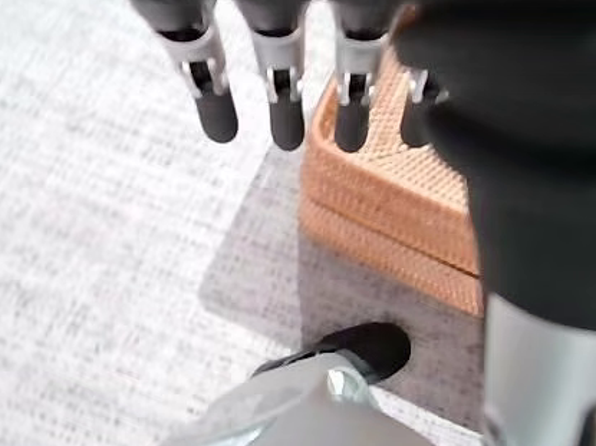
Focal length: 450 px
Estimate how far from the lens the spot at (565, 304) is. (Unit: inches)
2.9 inches
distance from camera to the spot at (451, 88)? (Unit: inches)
2.7 inches
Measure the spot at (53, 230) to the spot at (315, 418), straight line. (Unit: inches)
20.1 inches
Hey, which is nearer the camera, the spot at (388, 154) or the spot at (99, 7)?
the spot at (388, 154)
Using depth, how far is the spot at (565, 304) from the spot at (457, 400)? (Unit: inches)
20.6 inches
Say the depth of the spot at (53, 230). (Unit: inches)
24.3 inches
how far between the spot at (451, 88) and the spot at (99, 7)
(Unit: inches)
31.5 inches
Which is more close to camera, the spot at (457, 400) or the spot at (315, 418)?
the spot at (315, 418)
